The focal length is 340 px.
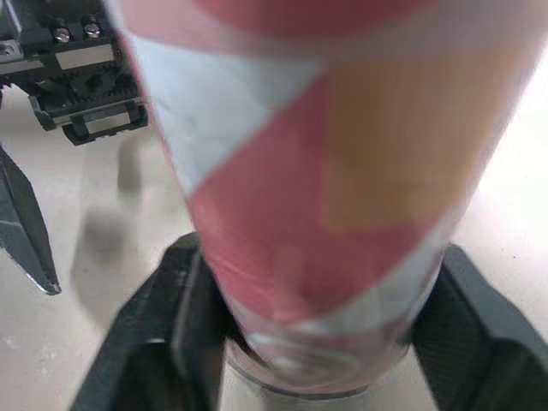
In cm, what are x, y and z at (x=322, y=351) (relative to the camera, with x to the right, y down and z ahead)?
(0.9, 2.6, 6.1)

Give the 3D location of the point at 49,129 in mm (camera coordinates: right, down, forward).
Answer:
(-85, -30, 126)

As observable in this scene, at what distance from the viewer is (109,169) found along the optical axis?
161 mm

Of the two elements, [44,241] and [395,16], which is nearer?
[395,16]

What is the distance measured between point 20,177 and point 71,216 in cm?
3.0

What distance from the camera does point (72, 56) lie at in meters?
0.114

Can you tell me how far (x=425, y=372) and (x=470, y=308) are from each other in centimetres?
1.8

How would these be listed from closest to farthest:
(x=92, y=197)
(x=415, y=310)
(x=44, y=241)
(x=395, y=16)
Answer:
1. (x=395, y=16)
2. (x=415, y=310)
3. (x=44, y=241)
4. (x=92, y=197)

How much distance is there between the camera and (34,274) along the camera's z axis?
0.097m

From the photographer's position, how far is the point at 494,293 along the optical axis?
0.064 metres

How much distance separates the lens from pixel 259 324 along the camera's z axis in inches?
2.41

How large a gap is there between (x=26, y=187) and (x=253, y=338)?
0.102 meters

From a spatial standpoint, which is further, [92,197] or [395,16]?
[92,197]

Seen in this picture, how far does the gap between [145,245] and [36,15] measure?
83mm

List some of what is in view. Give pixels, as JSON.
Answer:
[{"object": "tube", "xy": [307, 172]}]

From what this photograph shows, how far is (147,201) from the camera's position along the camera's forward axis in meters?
0.149

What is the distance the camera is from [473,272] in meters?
0.067

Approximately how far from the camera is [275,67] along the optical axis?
4.2cm
